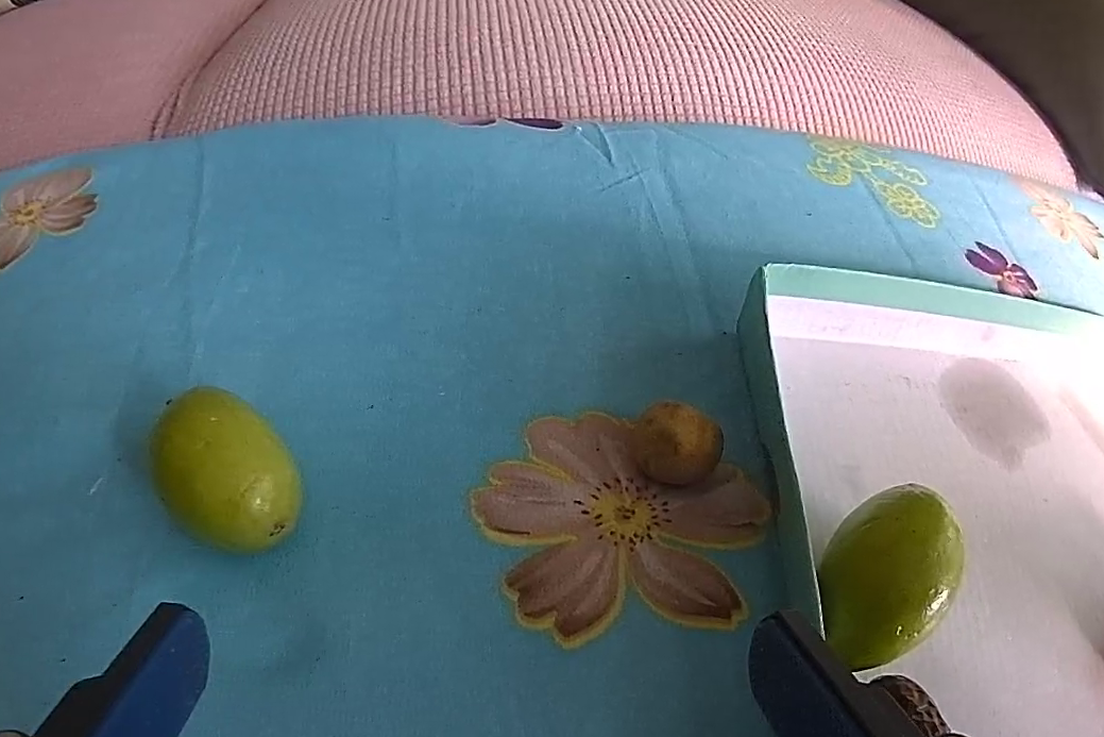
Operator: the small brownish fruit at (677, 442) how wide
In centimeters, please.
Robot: I'd put it at 2.7 centimeters.
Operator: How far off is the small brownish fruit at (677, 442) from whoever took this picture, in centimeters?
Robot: Looks like 17.5 centimeters.
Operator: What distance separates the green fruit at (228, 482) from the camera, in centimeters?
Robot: 15.8 centimeters.
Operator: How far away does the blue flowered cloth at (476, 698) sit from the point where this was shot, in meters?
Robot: About 0.151 meters from the camera.
